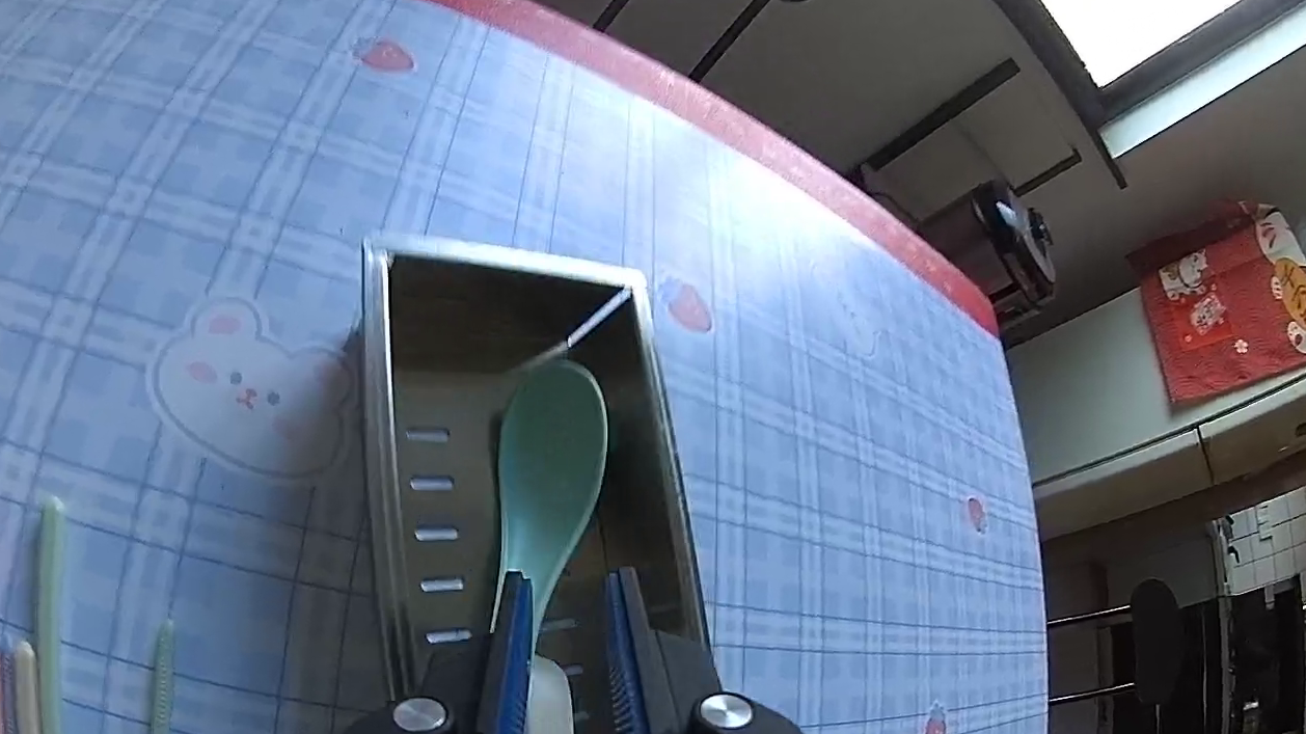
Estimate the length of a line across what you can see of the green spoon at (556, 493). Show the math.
True size ≈ 3.2 cm
Edges: (498, 489), (599, 497)
Apparent size = √((599 - 498)² + (497 - 489)²) = 101 px
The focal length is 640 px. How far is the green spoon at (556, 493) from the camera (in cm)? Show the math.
Depth = focal length × true size / apparent size = 640 × 3.2 / 101 = 20.3 cm
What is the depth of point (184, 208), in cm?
18.1
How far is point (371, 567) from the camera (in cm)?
18.1
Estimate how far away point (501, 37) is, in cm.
28.5
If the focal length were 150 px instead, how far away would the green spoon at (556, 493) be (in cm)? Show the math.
Depth = focal length × true size / apparent size = 150 × 3.2 / 101 = 4.8 cm
